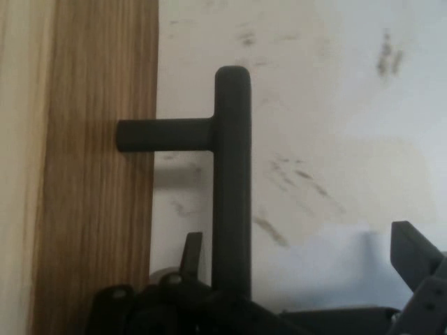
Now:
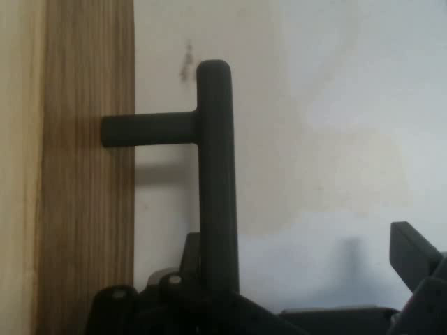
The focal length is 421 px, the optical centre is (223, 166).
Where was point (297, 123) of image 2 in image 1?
out of view
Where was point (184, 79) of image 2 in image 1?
[378, 66]
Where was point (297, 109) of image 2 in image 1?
out of view
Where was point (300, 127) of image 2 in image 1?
out of view
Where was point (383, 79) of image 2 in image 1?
out of view
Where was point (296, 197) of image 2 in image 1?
out of view
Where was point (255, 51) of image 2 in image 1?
out of view
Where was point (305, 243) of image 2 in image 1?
out of view
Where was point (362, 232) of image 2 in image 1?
out of view
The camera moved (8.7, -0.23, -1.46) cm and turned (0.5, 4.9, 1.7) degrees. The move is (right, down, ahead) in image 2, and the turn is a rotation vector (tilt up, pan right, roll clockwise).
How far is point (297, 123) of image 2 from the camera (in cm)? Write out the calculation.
Same point in image 1: out of view, so can't triangulate
Estimated depth ~ 24.6 cm
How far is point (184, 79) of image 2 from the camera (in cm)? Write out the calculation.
Same point in image 1: (378, 66)
Lens distortion: small
With the camera's turn undone = (378, 66) rotated by (-0.5, -4.9, -1.7) degrees = (335, 69)
Disparity in x = 335 - 184 = 151 px
Pixels from centre = 335 - 223 = 112 px
Depth = (focal length * move right - pixels from centre * move ahead) / disparity = (421 * 8.7 - 112 * (-1.46)) / 151 = (3662.7 - (-163.52)) / 151 = 3826.22 / 151 = 25.3 cm
